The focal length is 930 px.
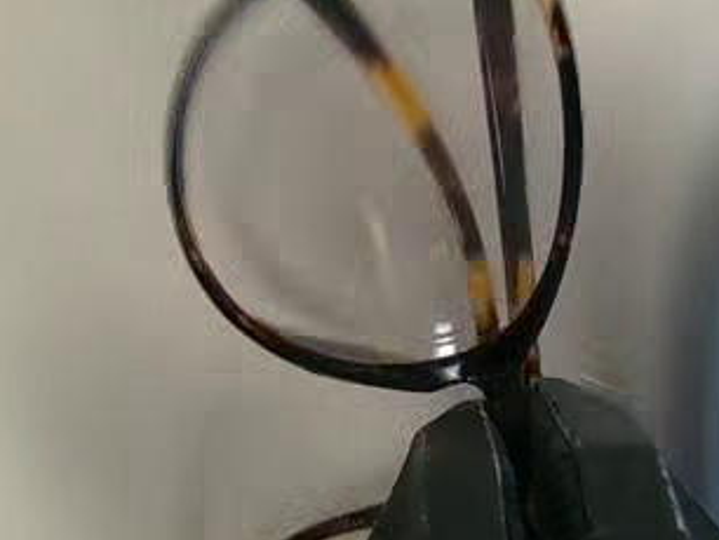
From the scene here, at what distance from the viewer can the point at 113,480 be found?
12.1 cm

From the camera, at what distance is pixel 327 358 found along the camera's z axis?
116mm

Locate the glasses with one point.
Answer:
(386, 163)

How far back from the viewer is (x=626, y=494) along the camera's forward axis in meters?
0.07

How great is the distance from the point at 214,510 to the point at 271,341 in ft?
0.08

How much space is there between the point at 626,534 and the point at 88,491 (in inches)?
3.06

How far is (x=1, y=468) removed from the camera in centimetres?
11.9

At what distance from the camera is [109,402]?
0.402 ft

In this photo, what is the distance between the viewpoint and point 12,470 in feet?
0.39

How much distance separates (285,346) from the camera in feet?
0.39

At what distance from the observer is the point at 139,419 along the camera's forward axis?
0.401 feet

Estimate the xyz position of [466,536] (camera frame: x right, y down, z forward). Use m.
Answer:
(0.008, 0.020, 0.068)

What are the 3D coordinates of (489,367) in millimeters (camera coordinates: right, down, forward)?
(14, 11, 100)
